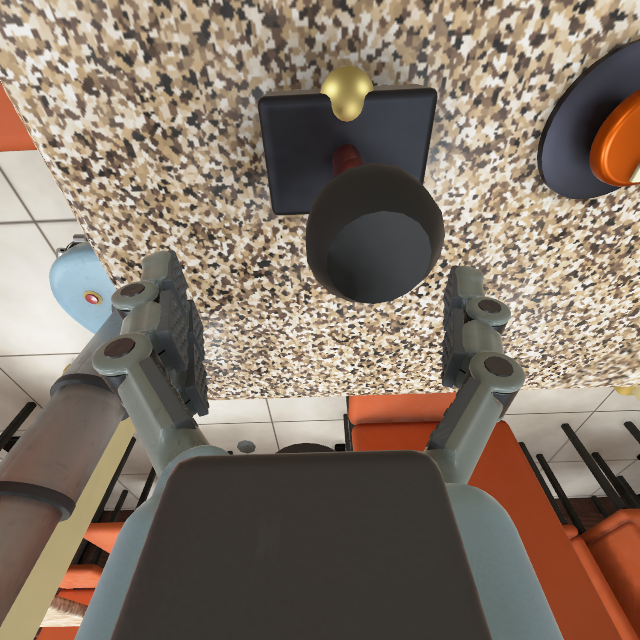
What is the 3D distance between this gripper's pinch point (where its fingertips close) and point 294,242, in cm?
12.4

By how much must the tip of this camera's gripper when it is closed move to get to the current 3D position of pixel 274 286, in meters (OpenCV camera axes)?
(-0.041, -0.016, 0.140)

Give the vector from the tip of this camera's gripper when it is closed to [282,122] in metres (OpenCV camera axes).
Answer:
(-0.018, -0.085, 0.012)

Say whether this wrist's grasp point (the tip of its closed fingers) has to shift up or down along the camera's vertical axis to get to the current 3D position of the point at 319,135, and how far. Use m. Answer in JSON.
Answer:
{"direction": "up", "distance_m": 0.081}

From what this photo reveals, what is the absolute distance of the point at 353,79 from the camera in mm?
147

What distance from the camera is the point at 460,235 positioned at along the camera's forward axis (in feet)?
0.837

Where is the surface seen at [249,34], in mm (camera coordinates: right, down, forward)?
(-40, -162, 176)

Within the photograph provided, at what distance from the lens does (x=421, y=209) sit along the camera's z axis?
0.255 ft

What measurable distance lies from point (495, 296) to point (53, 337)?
1.665 metres

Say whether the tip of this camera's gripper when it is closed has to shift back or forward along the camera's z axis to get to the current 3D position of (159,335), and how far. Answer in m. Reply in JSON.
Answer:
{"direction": "back", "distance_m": 0.053}

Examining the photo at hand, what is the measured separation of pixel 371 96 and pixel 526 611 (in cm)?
18.4

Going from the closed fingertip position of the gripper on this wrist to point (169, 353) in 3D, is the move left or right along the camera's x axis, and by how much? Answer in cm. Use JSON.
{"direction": "left", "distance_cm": 4.6}

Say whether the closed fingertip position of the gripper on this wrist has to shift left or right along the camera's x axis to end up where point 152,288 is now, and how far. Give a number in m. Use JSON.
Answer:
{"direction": "left", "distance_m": 0.058}

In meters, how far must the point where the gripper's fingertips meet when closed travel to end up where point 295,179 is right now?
0.072

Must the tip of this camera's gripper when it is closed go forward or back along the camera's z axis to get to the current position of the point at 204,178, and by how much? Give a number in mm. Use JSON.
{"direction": "forward", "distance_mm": 80}

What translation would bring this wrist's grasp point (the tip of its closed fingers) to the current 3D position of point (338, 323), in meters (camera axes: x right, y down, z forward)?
(0.020, 0.019, 0.170)

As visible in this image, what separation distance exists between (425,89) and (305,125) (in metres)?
0.061

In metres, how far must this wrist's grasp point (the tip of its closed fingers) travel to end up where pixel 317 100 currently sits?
0.092

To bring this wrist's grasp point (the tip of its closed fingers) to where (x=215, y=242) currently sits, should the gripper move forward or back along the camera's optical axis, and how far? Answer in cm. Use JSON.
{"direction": "forward", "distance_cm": 11.2}

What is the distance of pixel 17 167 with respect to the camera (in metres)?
0.896
